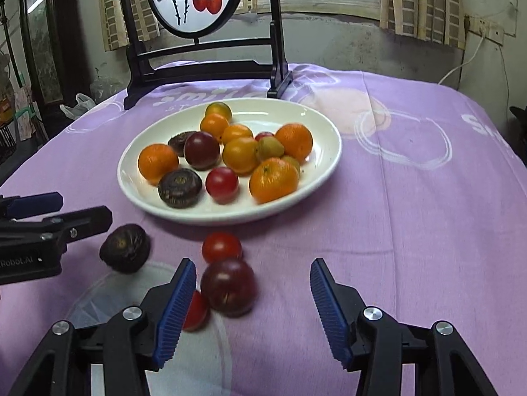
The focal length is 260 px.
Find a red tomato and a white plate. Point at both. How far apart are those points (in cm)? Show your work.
Red tomato: at (218, 246), depth ≈ 18.8 cm
White plate: at (263, 114), depth ≈ 35.9 cm
Gap in the image plane ≈ 16.2 cm
Depth gap = 35.9 - 18.8 = 17.1 cm
Straight-line distance = √(gap in the image plane² + depth gap²) = √(16.2² + 17.1²) = 23.6 cm
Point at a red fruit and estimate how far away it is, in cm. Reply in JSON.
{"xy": [198, 312], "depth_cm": 15.3}
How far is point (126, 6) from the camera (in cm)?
40.7
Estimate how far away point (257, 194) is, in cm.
21.7
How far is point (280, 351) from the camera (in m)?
0.145
